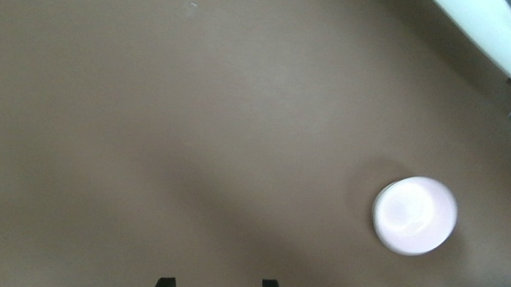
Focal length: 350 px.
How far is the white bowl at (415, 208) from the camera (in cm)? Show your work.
True span: about 13.3 cm
Edge pixels: (375, 229), (456, 202)
Span in the image = sqrt((456 - 375)^2 + (229 - 202)^2) = 85 px
Depth = focal length * true span / span in the image = 350 * 13.3 / 85 = 54.8 cm
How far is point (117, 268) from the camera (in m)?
0.630
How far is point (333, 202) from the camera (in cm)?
58.6
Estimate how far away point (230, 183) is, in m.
0.592
